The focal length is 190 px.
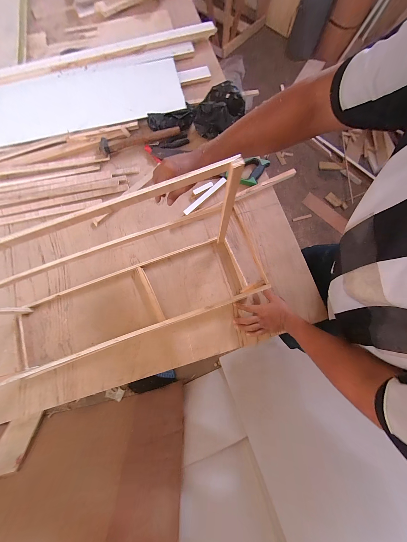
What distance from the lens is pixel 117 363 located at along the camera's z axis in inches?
22.61

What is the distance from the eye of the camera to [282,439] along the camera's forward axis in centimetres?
81.5

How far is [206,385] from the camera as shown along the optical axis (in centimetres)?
113.0

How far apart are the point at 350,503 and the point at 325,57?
2772mm

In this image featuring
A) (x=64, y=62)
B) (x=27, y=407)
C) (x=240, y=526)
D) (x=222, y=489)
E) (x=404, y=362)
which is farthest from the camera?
(x=64, y=62)

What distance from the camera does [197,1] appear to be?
171.2cm

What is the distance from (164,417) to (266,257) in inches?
42.12

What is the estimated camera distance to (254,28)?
163.7 centimetres

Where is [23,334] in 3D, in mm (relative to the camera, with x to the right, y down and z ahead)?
(-565, 201, 599)

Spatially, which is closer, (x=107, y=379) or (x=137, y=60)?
(x=107, y=379)

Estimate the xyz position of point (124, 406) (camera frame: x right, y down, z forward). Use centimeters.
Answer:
(-49.8, 85.5, 120.1)

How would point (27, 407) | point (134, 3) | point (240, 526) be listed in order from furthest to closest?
point (134, 3) → point (240, 526) → point (27, 407)

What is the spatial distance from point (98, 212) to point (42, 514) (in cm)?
149.8

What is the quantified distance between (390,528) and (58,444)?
59.59 inches

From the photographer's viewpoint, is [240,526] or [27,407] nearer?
[27,407]

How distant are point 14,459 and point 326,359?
5.576 feet

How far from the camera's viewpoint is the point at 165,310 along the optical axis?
0.60 m

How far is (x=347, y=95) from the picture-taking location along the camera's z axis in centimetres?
27.0

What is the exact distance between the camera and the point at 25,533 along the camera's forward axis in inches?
34.75

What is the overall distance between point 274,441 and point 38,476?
1.25 meters

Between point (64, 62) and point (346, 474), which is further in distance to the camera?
point (64, 62)

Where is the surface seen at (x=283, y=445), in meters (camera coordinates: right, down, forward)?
(0.333, 0.727, 0.795)

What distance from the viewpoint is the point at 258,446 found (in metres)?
0.80
